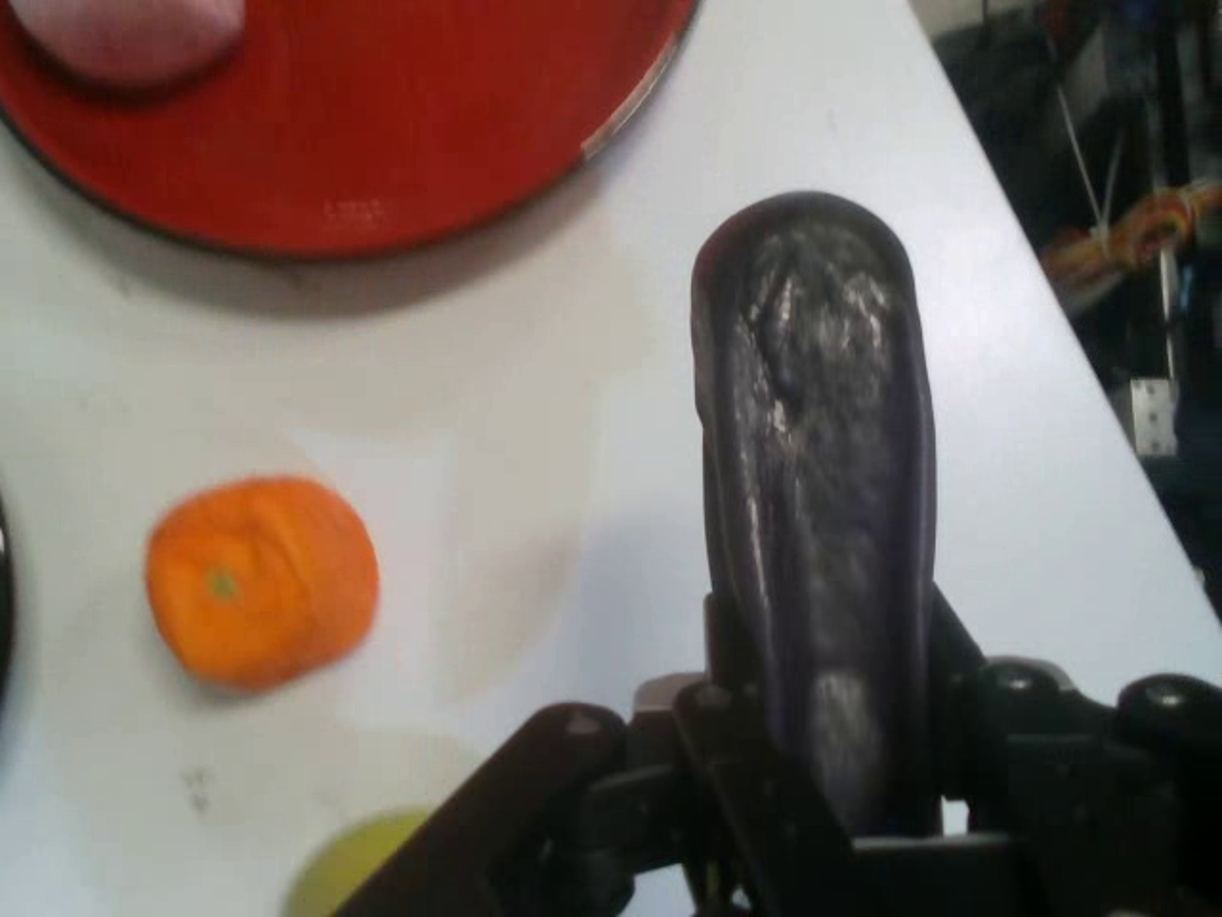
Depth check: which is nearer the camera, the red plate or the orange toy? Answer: orange toy
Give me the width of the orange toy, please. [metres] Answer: 0.063
